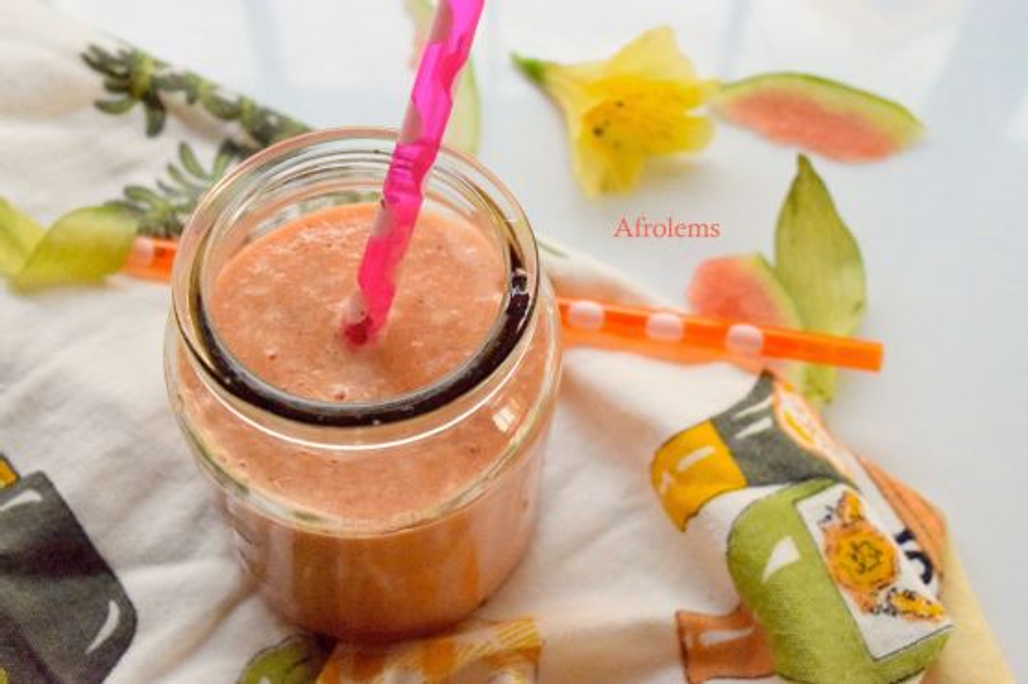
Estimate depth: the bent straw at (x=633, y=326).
0.521 metres

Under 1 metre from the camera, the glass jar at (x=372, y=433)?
Yes

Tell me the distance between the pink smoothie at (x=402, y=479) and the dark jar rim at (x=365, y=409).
0.030 metres

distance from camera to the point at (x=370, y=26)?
0.594 metres

